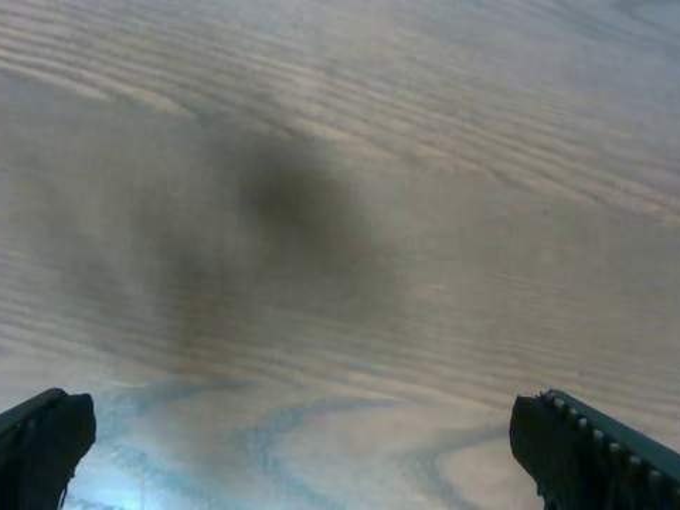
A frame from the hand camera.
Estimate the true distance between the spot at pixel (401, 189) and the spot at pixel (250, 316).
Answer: 15.2 centimeters
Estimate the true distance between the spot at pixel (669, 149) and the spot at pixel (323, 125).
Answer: 33.7 centimeters
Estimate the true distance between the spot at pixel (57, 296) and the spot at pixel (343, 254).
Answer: 18.7 centimeters
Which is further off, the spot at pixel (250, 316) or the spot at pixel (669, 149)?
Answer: The spot at pixel (669, 149)
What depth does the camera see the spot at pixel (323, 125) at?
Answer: 35.8 centimeters
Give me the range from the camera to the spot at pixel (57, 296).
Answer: 26.9 centimeters
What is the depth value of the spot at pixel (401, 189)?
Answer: 35.9 centimeters
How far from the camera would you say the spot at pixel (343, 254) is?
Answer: 33.0 centimeters
